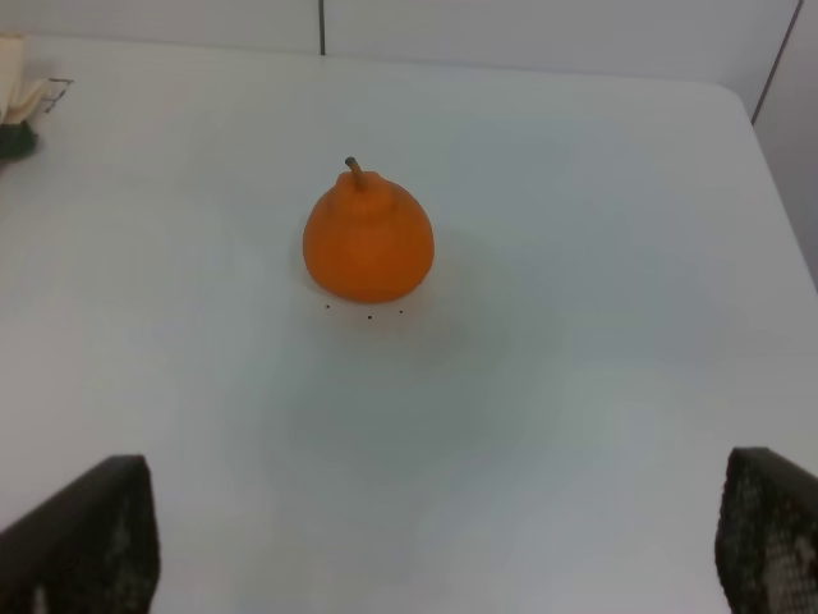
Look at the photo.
Would the orange make it through a 6 cm-wide passage? Answer yes or no.
no
